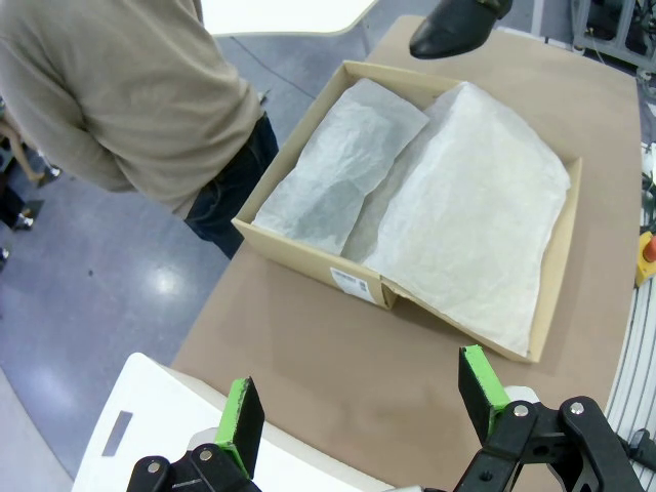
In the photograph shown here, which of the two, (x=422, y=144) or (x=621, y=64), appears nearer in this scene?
(x=422, y=144)

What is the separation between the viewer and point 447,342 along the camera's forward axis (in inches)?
18.11

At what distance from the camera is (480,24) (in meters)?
0.478

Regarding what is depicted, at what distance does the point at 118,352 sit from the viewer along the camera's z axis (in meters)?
1.689

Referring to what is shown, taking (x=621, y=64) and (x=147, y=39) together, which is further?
(x=621, y=64)

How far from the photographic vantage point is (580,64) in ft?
2.002

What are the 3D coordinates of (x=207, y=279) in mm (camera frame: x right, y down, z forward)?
(-586, 134, 1743)

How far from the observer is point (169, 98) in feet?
1.792

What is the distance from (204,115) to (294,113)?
1498mm

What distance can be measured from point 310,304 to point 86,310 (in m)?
1.940

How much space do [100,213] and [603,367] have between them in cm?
262.2

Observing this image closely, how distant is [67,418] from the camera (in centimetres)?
159.5

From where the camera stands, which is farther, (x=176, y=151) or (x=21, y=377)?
(x=21, y=377)

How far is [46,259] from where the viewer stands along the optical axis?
2140mm

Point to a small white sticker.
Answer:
(351, 282)

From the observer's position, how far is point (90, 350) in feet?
5.689

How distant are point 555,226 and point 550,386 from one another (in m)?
0.230

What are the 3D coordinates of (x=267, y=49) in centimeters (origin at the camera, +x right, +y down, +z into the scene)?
(-43.4, -143.0, 235.3)
